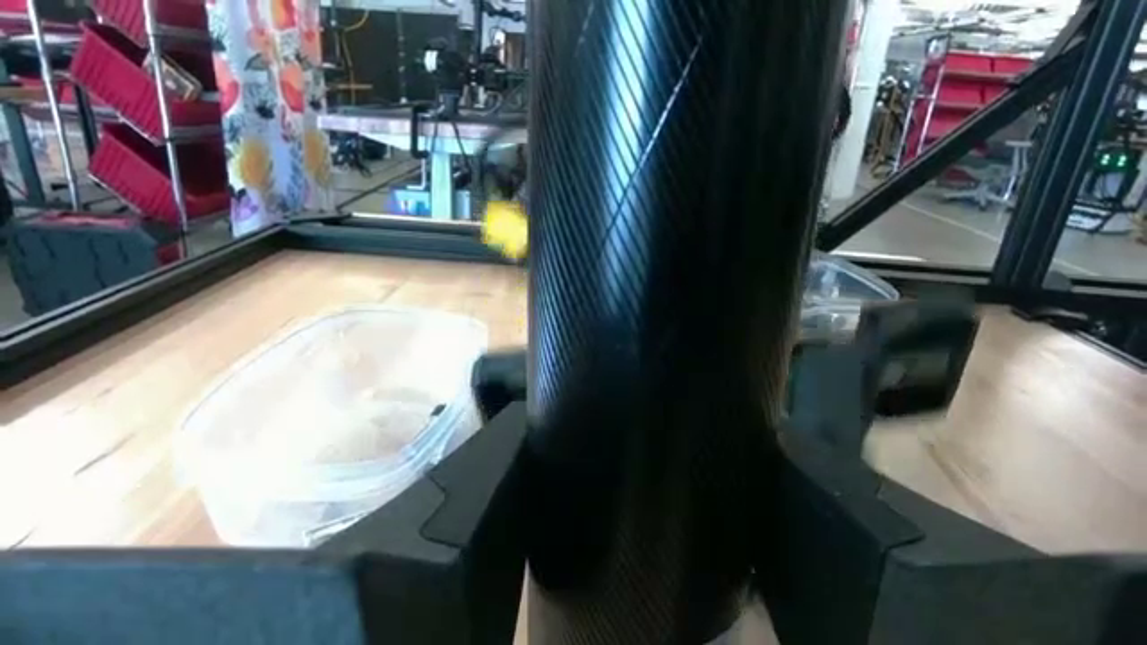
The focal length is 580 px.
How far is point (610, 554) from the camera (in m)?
0.081
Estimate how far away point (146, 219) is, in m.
2.129
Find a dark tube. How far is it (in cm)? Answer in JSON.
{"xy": [683, 108], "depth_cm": 6.4}
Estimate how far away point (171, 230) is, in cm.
212.7
